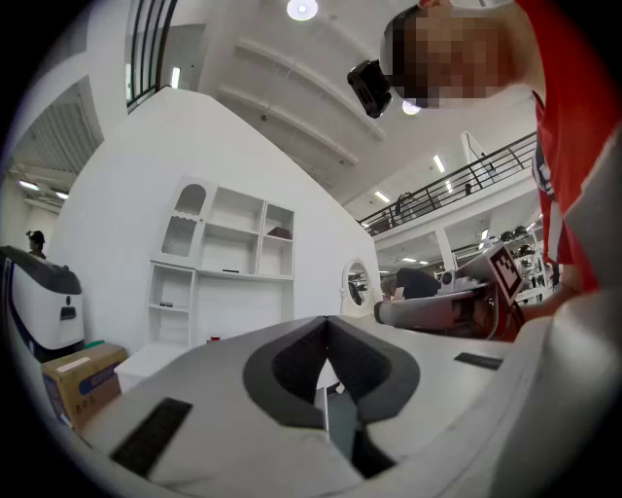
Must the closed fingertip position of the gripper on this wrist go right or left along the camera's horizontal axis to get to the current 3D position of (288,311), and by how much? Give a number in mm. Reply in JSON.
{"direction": "left", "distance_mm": 209}

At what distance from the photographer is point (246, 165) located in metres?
1.39

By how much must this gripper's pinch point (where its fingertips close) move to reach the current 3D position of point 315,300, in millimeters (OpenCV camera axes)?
(3, 476, 1349)

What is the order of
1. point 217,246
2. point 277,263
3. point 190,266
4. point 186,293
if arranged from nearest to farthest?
point 190,266, point 186,293, point 217,246, point 277,263

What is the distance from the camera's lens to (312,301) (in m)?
1.44

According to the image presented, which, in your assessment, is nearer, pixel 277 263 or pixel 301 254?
pixel 277 263

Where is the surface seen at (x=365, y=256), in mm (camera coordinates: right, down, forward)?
(815, 121, 2241)

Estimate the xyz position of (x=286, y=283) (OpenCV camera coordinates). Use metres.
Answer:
(-0.227, 0.282, 1.155)

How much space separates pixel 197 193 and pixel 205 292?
0.71m

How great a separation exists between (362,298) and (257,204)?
172.5 cm

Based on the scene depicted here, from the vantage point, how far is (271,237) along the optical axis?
1.11m

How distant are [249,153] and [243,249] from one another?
1169 millimetres

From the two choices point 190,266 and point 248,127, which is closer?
point 190,266

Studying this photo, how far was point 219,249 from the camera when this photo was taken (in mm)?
1044

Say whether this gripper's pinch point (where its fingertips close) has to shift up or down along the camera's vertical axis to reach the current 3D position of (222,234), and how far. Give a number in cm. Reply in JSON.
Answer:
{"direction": "up", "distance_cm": 16.1}

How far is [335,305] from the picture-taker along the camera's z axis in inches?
62.75

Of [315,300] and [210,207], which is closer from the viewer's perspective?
[210,207]

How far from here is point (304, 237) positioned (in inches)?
63.34

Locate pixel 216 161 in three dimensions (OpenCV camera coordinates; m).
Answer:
(-0.976, -0.866, 1.176)

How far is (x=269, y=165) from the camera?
1.59m

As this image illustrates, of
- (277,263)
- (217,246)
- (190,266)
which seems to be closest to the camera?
(190,266)

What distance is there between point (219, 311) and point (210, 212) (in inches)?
28.73

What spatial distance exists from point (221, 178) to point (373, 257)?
238.4 cm

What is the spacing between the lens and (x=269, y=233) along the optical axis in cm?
116.4

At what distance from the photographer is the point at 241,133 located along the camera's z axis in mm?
1454

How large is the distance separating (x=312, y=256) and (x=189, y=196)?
4.077 ft

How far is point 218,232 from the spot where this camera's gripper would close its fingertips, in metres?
1.16
